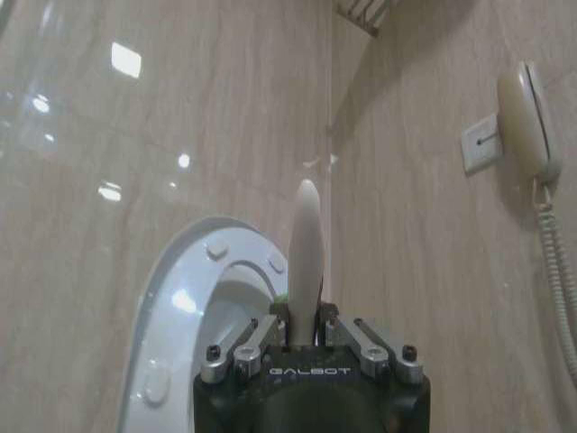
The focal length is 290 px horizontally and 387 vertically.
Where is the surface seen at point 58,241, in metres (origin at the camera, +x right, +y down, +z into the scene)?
(-0.582, 0.042, 0.725)

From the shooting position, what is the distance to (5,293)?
0.647 metres

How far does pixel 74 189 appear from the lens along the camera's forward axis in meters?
0.776

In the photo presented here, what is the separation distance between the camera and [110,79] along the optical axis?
903 mm

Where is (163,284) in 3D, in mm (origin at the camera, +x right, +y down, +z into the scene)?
(-230, 88, 525)

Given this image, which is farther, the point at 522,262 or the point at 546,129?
the point at 522,262

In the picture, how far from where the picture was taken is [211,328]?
59.7 cm

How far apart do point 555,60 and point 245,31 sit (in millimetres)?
1021

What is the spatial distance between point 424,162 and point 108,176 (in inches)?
35.53

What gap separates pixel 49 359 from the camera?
653 mm

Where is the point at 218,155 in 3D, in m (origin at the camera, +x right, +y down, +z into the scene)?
(-0.256, -0.166, 1.024)

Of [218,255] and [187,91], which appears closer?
[218,255]

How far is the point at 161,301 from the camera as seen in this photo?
502 millimetres

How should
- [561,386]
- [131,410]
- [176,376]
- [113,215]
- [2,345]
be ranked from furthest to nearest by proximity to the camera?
[113,215], [2,345], [561,386], [176,376], [131,410]

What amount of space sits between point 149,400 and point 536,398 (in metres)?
0.702

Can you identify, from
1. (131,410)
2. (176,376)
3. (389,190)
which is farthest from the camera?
(389,190)

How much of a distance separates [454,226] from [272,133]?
2.294 feet

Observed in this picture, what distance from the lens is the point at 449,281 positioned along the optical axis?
76.8 centimetres

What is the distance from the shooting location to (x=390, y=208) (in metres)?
0.935

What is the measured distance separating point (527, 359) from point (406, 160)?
18.75 inches

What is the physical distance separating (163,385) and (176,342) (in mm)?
53

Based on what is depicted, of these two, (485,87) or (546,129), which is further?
(485,87)

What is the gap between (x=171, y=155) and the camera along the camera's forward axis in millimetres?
939
